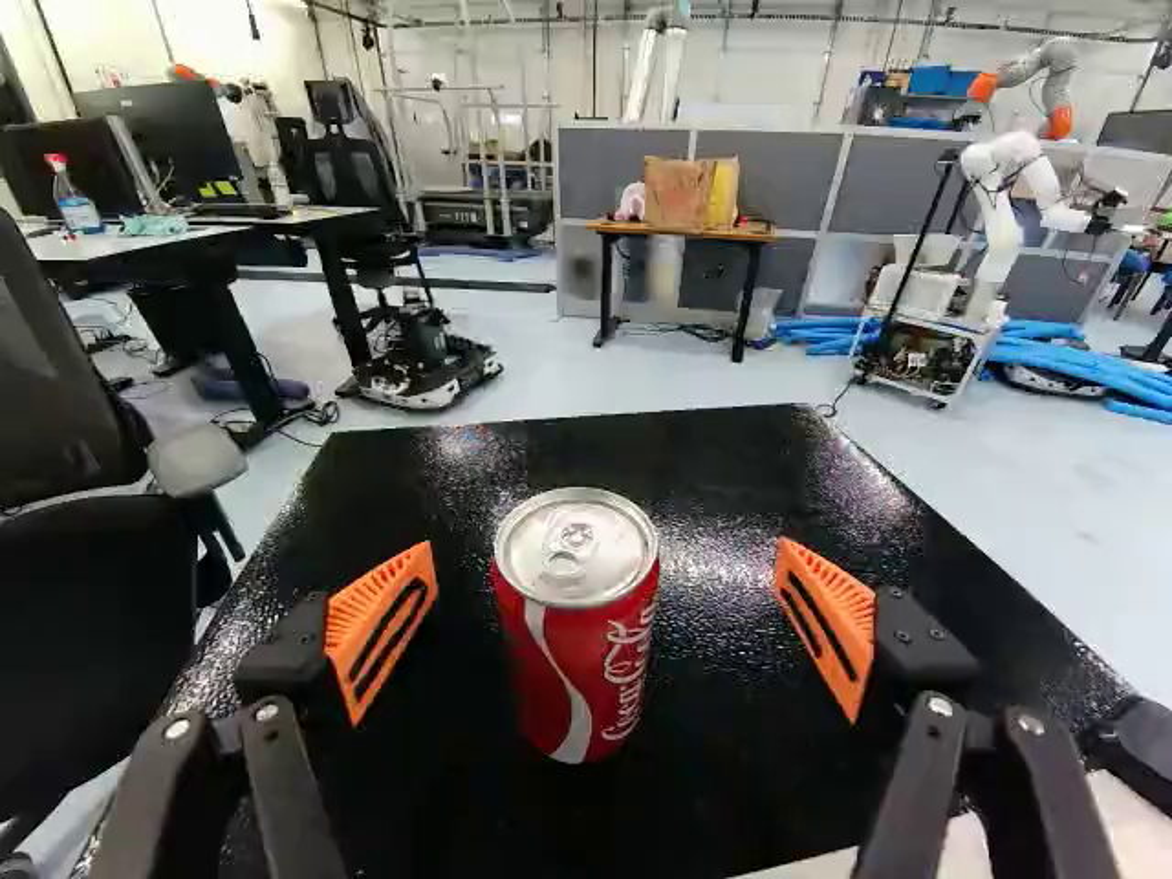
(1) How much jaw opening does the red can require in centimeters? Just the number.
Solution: 4.8
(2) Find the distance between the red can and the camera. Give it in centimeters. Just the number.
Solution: 14.2
